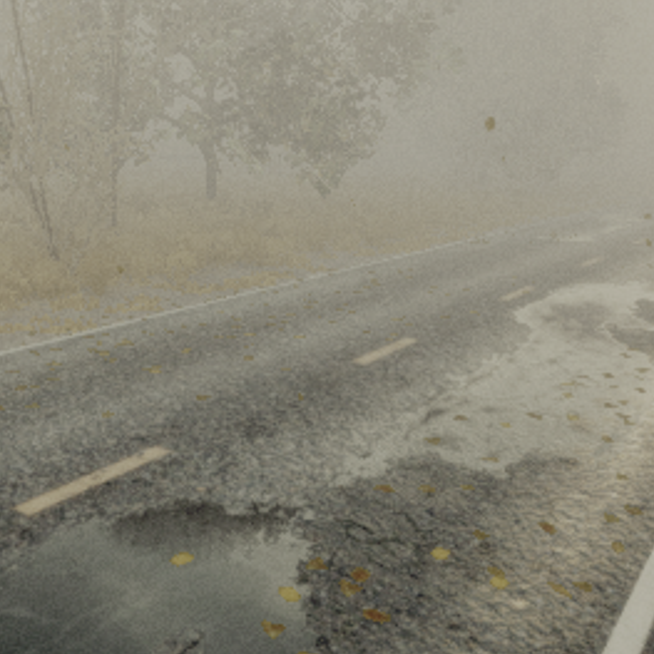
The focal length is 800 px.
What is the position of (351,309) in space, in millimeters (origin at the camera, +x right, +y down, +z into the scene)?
(305, -190, 12300)

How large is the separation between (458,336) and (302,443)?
15.3ft

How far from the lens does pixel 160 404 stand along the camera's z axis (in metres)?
7.49

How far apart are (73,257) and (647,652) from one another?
1325 centimetres

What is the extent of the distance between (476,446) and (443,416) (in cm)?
70

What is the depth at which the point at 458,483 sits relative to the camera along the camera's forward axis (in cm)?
635

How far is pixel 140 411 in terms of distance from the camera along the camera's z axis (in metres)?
7.24

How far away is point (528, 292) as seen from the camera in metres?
14.4

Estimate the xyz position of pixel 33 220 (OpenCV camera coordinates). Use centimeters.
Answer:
(-708, -250, 1889)

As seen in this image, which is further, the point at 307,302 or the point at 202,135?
the point at 202,135

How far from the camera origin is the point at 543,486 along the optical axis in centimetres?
650

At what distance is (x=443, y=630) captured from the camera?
439 centimetres

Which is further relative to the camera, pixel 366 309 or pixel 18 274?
pixel 18 274

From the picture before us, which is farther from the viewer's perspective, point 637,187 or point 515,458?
point 637,187

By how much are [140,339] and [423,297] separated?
5.31 m

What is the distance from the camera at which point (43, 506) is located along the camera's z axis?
5.21 metres

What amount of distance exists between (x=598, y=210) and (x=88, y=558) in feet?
103

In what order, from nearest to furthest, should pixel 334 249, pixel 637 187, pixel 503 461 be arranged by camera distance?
pixel 503 461 < pixel 334 249 < pixel 637 187

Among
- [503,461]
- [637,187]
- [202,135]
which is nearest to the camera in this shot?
[503,461]

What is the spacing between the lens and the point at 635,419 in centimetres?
839

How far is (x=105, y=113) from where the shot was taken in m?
25.0

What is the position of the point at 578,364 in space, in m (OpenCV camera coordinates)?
(2.96, 0.53, 10.15)
